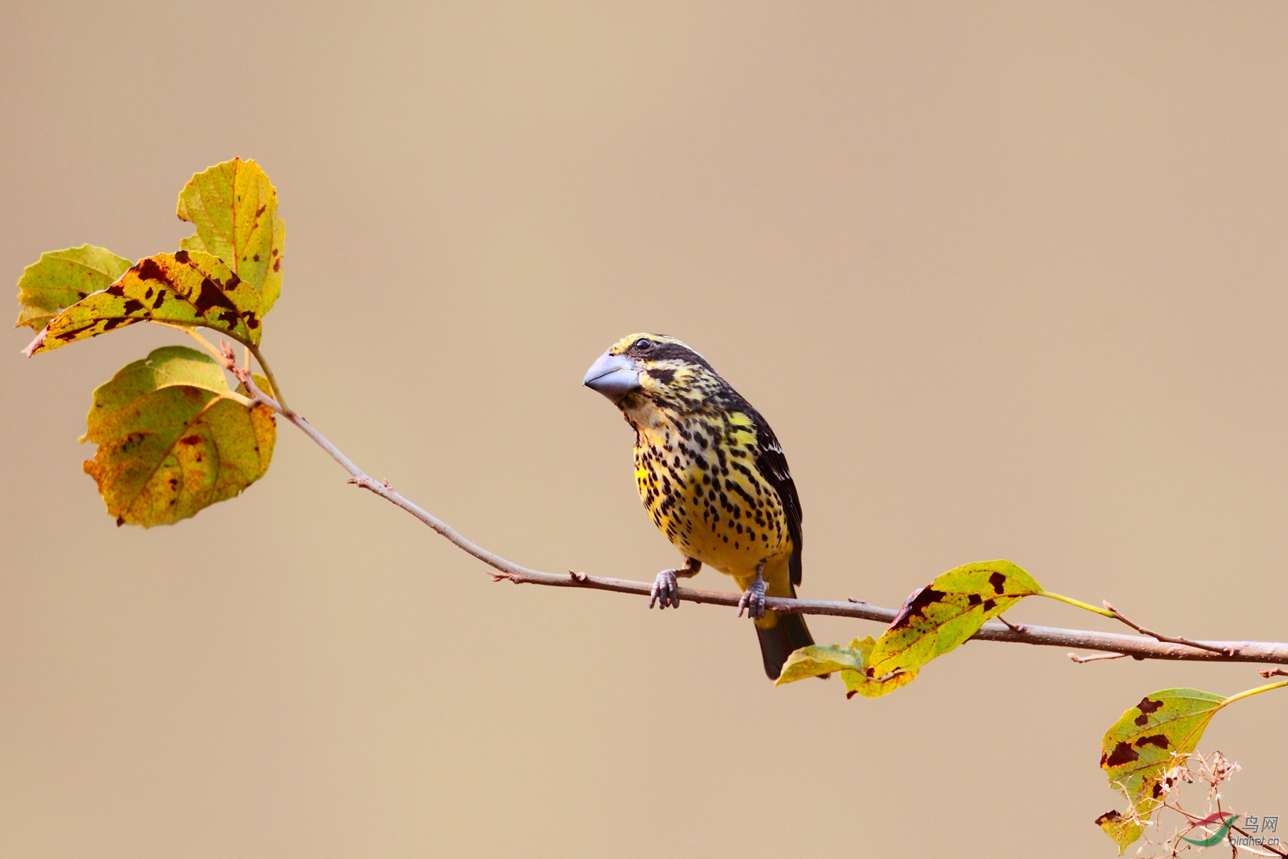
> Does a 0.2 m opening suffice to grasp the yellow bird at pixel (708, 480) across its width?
Yes.
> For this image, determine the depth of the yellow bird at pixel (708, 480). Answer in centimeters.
About 83.3 cm.
